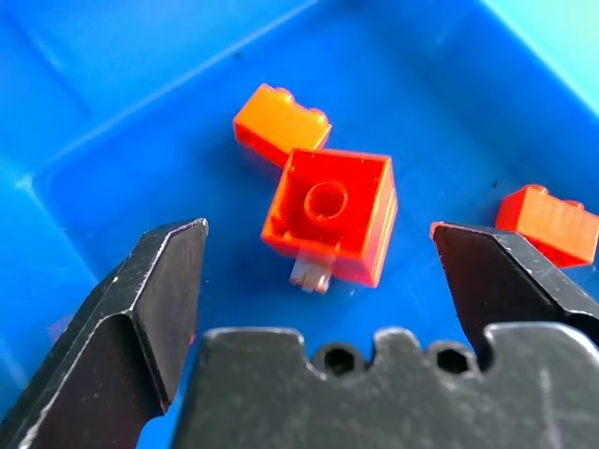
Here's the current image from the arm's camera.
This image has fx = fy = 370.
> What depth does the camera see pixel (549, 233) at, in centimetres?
approx. 13.4 centimetres
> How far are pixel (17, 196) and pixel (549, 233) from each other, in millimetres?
approx. 204 millimetres
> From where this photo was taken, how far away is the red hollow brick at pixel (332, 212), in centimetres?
approx. 12.3 centimetres
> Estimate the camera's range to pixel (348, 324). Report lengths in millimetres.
approx. 139 millimetres
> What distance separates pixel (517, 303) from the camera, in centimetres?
approx. 6.9 centimetres
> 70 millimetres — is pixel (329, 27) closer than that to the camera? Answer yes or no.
no
